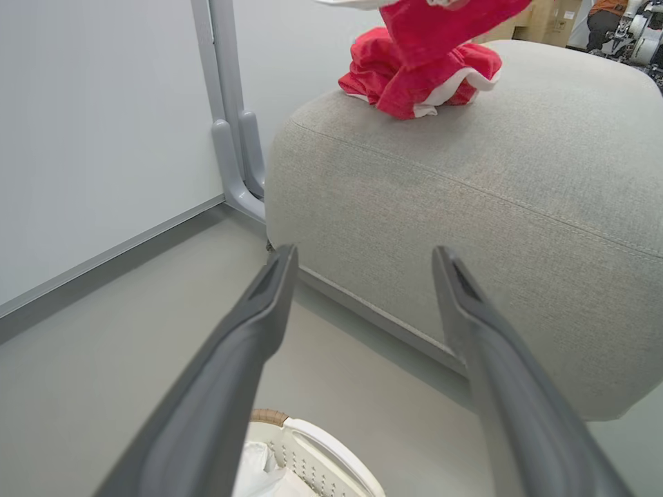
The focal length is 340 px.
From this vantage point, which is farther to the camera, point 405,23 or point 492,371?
point 405,23

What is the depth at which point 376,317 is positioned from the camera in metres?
0.497

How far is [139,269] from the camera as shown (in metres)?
0.670

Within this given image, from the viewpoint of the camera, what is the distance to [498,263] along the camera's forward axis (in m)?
0.327

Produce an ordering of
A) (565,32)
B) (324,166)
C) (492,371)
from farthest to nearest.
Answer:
(565,32)
(324,166)
(492,371)

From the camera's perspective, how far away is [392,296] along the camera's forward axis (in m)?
0.435

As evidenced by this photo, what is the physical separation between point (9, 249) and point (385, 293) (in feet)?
1.731

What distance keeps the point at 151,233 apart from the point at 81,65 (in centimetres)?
29.5

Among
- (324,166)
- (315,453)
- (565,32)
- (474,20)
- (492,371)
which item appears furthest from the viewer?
(565,32)

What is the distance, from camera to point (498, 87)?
1.573ft

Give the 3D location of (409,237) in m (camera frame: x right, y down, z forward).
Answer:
(0.088, -0.012, 0.373)

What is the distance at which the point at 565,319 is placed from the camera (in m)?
0.312

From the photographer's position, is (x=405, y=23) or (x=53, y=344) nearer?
(x=405, y=23)

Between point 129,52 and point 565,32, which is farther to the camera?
point 565,32

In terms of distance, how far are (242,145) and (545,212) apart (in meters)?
0.606

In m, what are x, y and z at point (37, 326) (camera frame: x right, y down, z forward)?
(-0.479, 0.128, 0.565)

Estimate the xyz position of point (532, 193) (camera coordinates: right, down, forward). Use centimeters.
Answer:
(19.9, -5.4, 31.6)

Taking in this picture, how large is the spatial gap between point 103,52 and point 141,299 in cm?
39.4

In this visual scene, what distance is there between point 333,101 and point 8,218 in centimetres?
47.1

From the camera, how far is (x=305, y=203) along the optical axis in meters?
0.451

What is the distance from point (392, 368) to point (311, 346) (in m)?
0.135

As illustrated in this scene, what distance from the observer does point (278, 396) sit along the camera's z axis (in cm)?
49.4

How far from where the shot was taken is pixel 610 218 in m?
0.289
